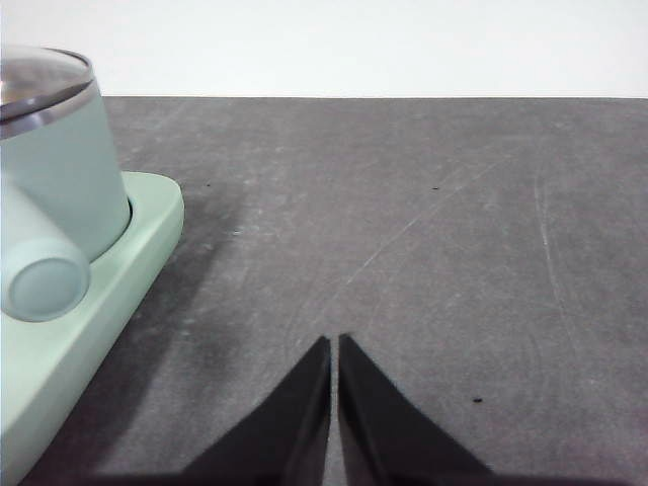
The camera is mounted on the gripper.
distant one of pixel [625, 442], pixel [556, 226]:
pixel [556, 226]
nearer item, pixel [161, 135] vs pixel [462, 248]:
pixel [462, 248]
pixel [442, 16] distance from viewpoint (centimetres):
63.0
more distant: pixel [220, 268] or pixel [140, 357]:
pixel [220, 268]
